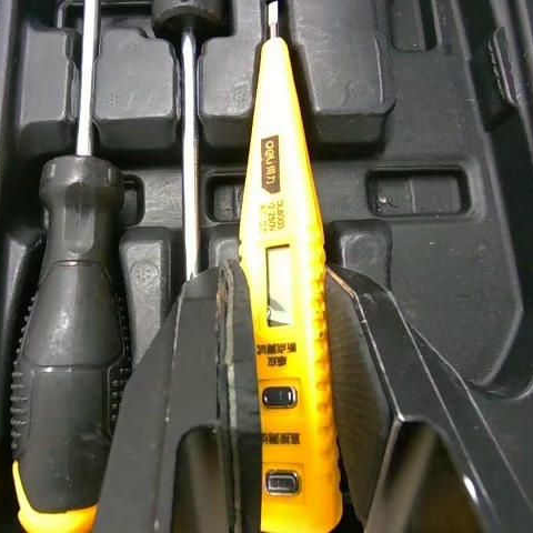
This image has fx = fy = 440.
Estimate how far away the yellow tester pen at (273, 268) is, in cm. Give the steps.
Real size ~ 1.7 cm
Edge pixels: (245, 271), (324, 264)
Size in the image = sqrt((324 - 245)**2 + (271 - 264)**2) = 79 px
Depth = focal length * real size / size in the image = 440 * 1.7 / 79 = 9.5 cm
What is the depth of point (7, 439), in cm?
9.4
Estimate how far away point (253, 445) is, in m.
0.061
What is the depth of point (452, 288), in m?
0.111
